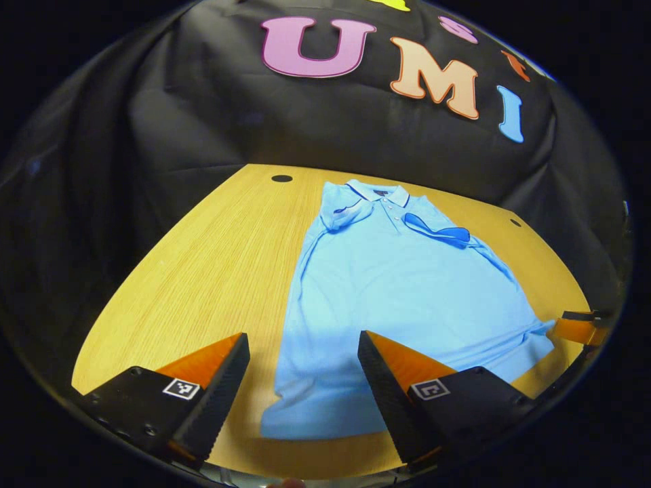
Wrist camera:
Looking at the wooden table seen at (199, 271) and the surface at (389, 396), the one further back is the wooden table seen at (199, 271).
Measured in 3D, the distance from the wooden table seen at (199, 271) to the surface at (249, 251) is 74 millimeters.
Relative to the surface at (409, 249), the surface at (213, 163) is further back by 203 millimeters.
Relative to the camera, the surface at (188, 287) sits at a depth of 204 millimeters.
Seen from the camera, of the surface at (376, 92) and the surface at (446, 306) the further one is the surface at (376, 92).
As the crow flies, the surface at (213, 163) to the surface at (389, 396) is 678 millimeters.
